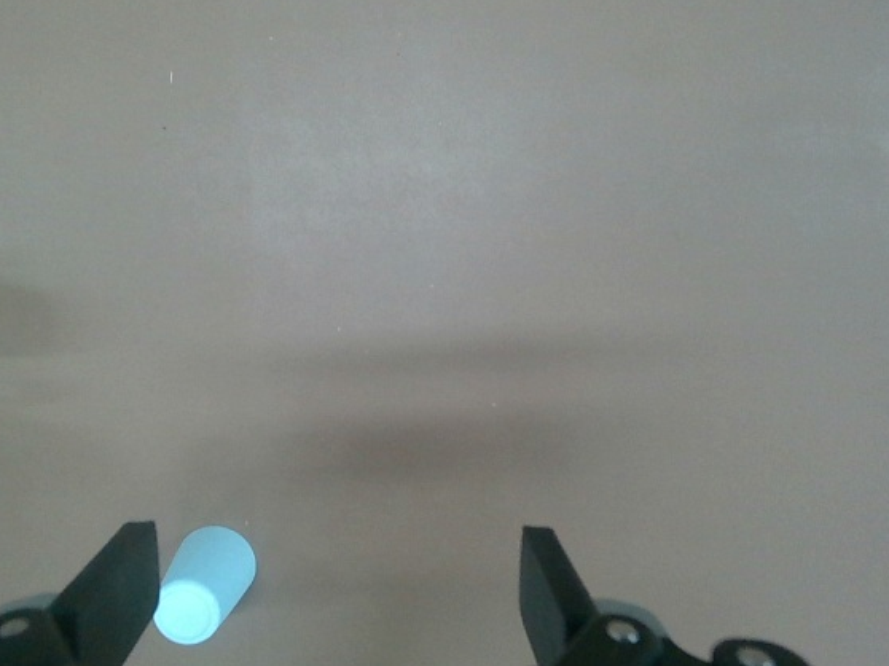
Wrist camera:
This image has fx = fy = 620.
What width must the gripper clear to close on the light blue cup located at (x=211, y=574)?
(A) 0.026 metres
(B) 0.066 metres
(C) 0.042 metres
B
